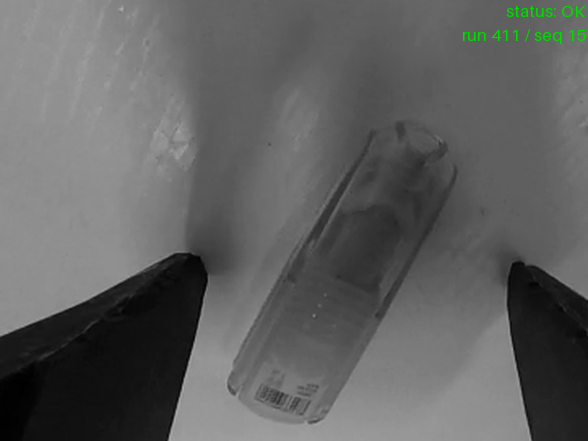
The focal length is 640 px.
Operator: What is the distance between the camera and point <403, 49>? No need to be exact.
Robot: 120 mm
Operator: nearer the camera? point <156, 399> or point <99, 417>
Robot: point <99, 417>
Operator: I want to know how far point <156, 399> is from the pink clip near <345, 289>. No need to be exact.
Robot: 45 mm
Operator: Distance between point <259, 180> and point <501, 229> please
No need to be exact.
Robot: 54 mm
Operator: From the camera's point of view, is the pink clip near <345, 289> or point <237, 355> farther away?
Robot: point <237, 355>
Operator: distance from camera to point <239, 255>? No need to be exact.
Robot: 151 mm
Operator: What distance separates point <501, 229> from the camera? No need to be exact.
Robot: 138 mm
